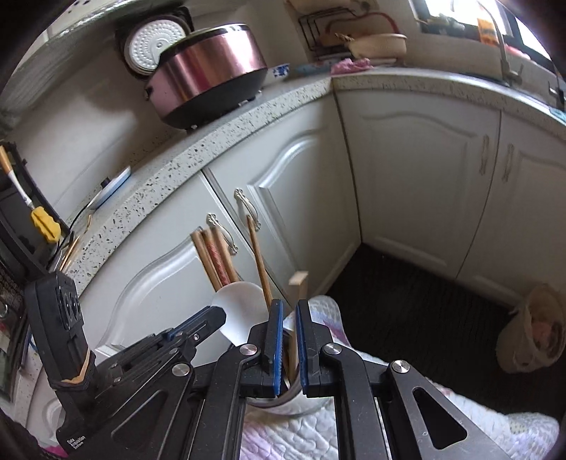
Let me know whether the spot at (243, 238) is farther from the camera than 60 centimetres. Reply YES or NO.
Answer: NO.
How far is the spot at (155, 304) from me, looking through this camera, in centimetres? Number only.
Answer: 34.5
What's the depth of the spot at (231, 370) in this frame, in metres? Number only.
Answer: 0.067
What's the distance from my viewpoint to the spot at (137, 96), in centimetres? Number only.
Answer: 46.4
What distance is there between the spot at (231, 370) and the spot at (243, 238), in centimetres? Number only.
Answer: 40.2
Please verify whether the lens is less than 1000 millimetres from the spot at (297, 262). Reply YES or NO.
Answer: YES.
